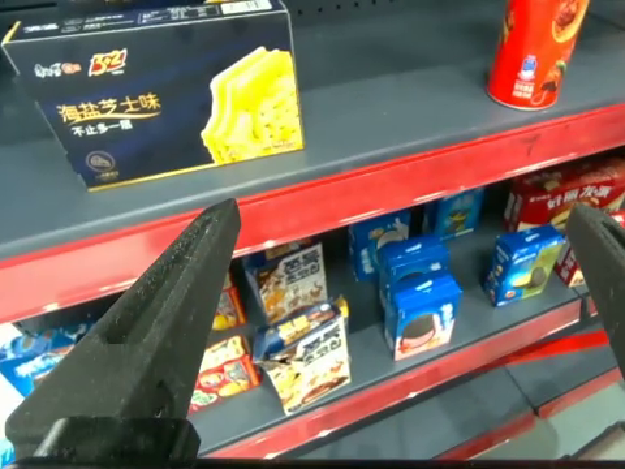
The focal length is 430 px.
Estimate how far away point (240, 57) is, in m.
0.27
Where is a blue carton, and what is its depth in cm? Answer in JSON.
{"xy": [527, 249], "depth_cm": 64.5}
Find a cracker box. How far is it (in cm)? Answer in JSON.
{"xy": [159, 85], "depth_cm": 26.3}
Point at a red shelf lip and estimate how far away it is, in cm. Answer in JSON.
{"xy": [327, 202], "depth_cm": 31.6}
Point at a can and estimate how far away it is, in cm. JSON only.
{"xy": [542, 21], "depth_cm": 33.1}
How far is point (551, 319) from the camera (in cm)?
73.9
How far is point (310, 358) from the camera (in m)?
0.53
